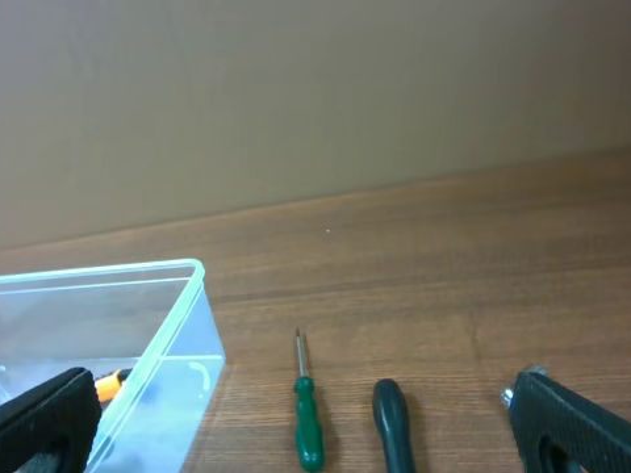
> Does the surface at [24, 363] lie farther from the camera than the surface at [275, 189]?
nope
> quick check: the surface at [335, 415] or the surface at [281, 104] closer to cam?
the surface at [335, 415]
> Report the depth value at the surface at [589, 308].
about 0.35 metres
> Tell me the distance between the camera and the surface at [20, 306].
about 0.39 metres
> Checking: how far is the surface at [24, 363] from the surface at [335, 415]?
about 0.33 metres
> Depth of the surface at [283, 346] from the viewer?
about 0.38 metres
